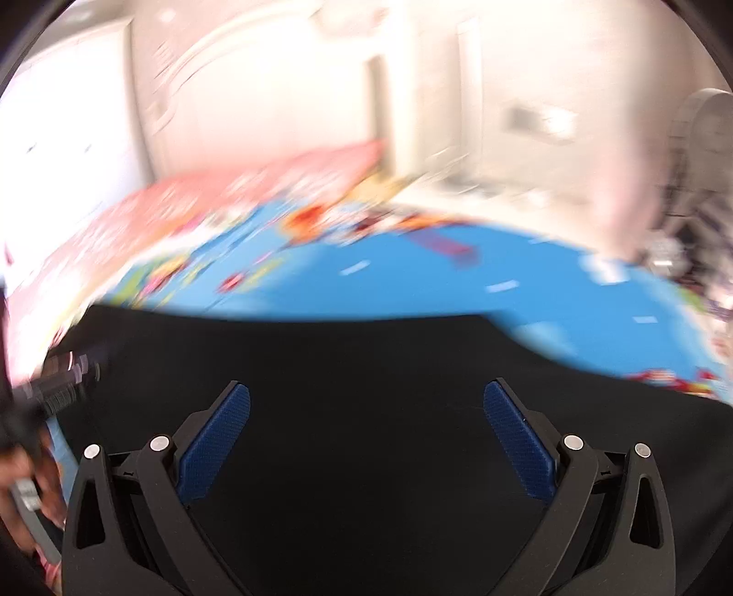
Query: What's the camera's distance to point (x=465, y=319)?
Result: about 0.208 meters
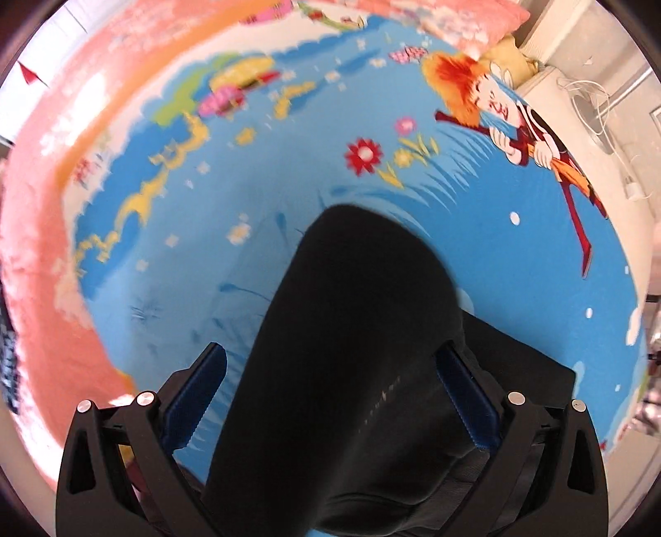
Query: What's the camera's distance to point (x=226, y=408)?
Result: about 0.193 meters
